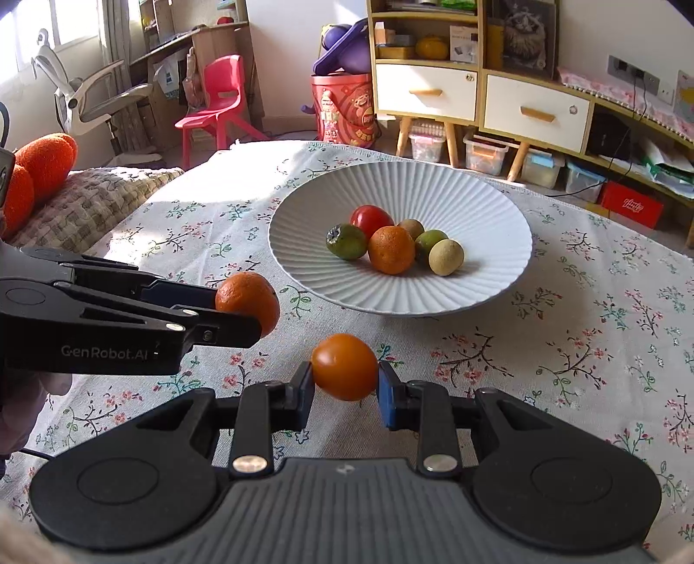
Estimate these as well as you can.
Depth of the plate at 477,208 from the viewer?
around 26.9cm
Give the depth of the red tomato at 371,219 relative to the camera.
around 25.8cm
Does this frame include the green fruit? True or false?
true
